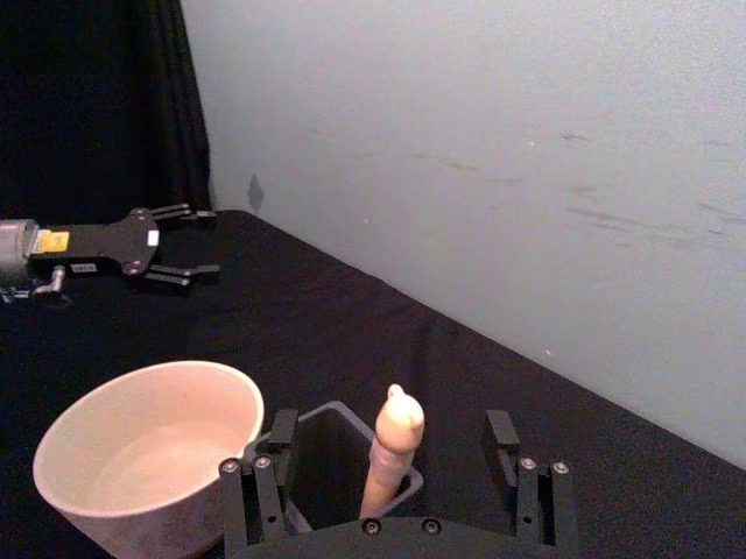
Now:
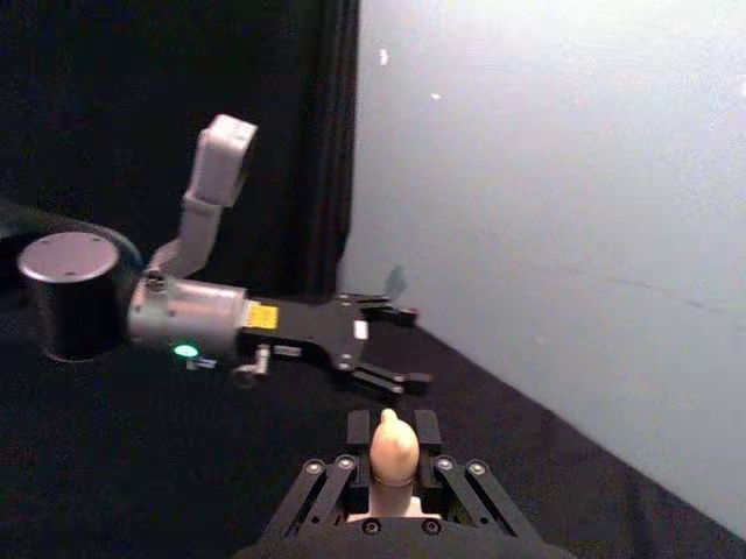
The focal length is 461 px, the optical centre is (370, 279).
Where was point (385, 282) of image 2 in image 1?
[247, 192]
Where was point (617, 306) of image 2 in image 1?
[410, 179]
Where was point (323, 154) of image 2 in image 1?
[158, 71]
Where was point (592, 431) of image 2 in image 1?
[412, 290]
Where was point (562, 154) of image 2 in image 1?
[349, 41]
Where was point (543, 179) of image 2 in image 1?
[341, 69]
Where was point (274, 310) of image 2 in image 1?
[65, 234]
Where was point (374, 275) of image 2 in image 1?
[238, 188]
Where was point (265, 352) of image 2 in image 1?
[59, 272]
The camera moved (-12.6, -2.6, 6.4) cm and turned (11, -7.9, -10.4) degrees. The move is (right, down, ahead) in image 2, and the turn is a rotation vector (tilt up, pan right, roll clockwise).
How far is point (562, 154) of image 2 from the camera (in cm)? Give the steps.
Match in image 1: (349, 41)
Lens distortion: small
Without the rotation = (349, 41) rotated by (-11, 7.9, 10.4) degrees = (445, 148)
Shift in x = 445 - 562 = -117 px
Pixels from centre = 445 - 370 = 75 px
Depth = (focal length · move right - pixels from centre · move ahead) / shift = (461 · (-12.6) - 75 · 6.4) / (-117) = (-5808.6 - 480) / (-117) = -6288.6 / (-117) = 53.7 cm
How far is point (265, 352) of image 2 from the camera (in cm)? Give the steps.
Match in image 1: (59, 272)
Lens distortion: small
Without the rotation = (59, 272) rotated by (-11, 7.9, 10.4) degrees = (141, 311)
Shift in x = 141 - 265 = -124 px
Pixels from centre = 141 - 370 = -229 px
Depth = (focal length · move right - pixels from centre · move ahead) / shift = (461 · (-12.6) - (-229) · 6.4) / (-124) = (-5808.6 - (-1465.6)) / (-124) = -4343 / (-124) = 35.0 cm
